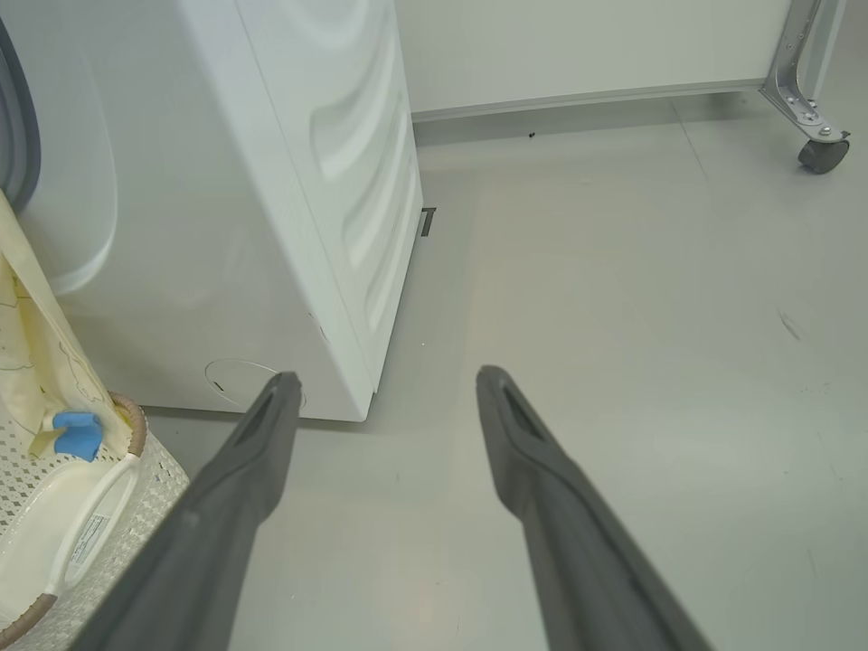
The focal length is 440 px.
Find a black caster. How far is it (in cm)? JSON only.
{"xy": [823, 156], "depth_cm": 65.6}
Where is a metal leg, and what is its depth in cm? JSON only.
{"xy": [803, 114], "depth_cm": 68.5}
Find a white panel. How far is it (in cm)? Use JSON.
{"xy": [580, 46], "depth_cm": 75.6}
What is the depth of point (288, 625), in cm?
39.9
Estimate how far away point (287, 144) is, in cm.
31.4
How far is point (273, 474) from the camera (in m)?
0.09
